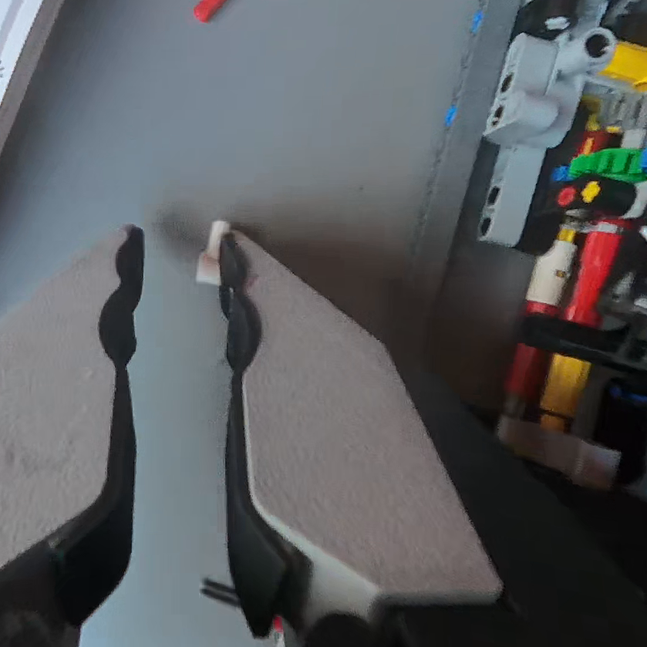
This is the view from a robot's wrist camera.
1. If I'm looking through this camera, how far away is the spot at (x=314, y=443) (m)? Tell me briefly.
0.082 m or so.
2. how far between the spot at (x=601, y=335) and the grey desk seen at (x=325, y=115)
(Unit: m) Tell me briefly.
Close to 0.081 m.
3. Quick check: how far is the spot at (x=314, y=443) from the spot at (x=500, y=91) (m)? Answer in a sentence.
They're about 0.114 m apart.
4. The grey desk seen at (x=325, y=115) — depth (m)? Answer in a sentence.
I'd estimate 0.163 m.
